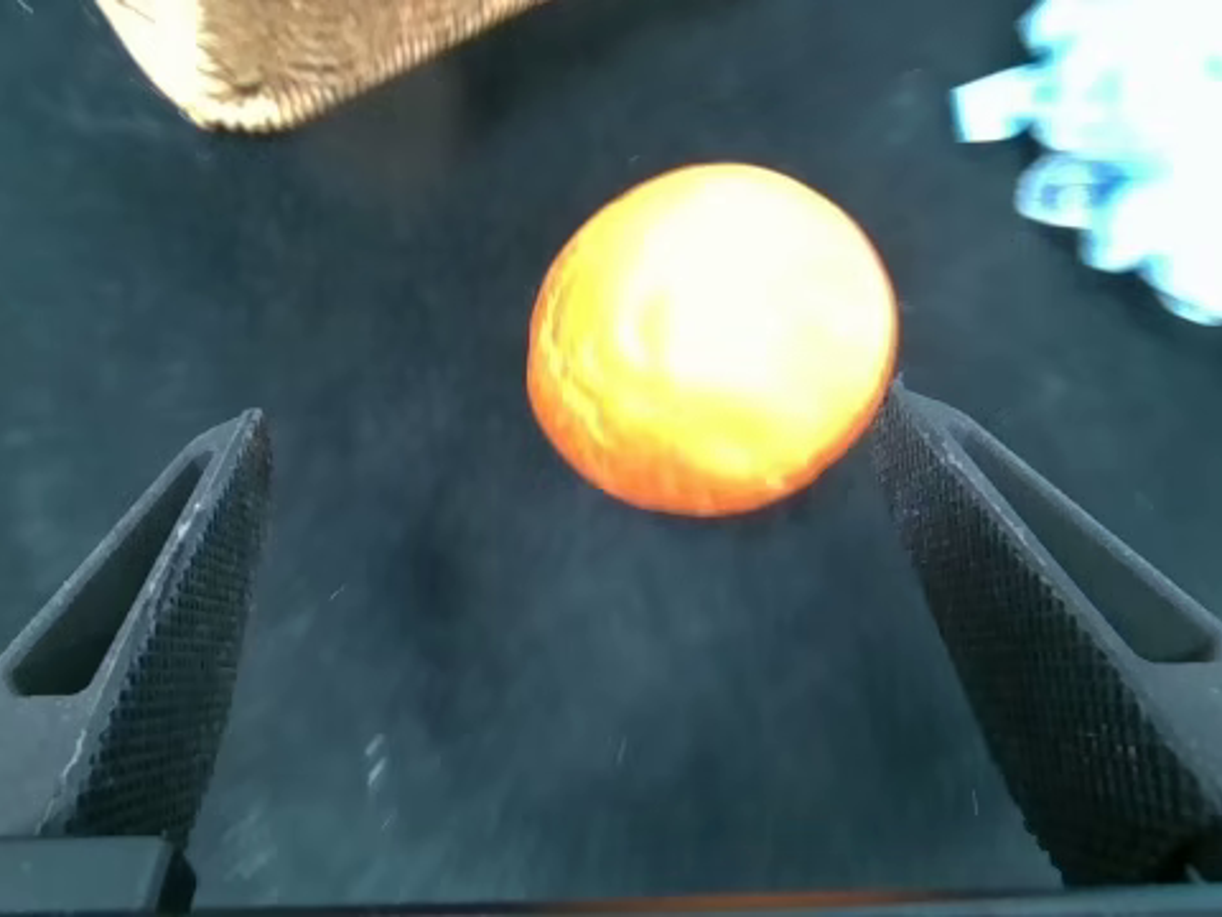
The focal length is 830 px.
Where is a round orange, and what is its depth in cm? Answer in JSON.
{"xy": [711, 355], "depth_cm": 15.3}
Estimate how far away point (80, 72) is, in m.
0.193
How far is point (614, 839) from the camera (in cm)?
19.5
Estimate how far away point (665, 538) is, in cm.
21.1
